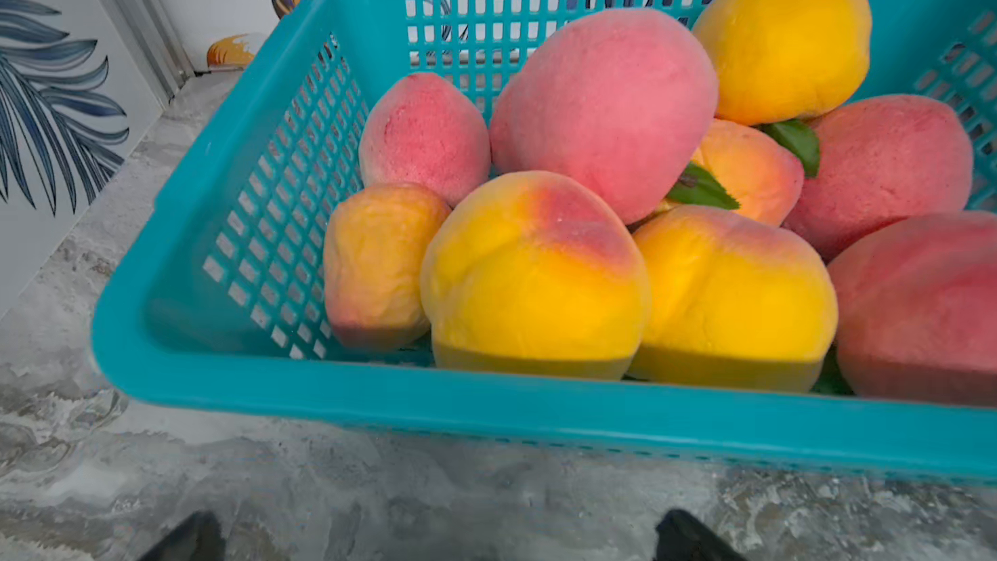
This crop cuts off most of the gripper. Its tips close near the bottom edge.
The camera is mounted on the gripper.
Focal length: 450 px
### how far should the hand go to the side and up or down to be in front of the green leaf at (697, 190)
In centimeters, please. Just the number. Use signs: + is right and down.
(10.2, -3.6)

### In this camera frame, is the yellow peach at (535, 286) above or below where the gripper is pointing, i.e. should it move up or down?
up

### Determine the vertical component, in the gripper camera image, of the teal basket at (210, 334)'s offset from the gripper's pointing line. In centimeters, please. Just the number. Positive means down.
-0.6

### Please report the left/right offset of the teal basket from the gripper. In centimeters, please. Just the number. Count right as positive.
-7.6

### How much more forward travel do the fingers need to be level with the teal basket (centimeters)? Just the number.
6.4

